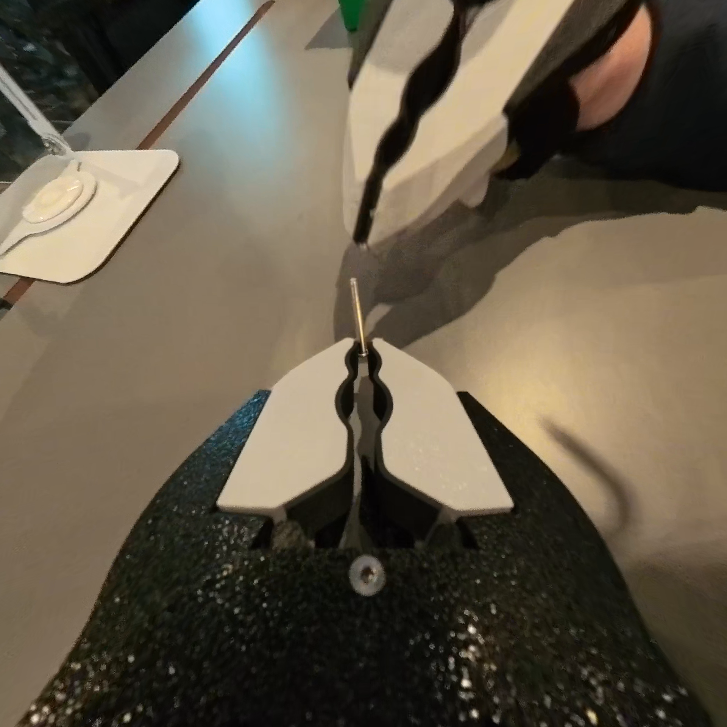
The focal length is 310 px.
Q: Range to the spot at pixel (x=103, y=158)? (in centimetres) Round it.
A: The camera is 33 centimetres from the spot at pixel (x=103, y=158).
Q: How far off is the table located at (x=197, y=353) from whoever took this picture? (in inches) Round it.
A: Roughly 8 inches.
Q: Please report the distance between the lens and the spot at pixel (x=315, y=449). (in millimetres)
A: 76 millimetres from the camera.
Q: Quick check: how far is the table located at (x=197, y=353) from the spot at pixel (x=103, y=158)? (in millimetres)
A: Around 310 millimetres.
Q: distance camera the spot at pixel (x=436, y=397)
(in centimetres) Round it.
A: 9 centimetres from the camera.
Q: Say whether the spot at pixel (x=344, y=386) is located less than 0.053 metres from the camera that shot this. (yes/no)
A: No.
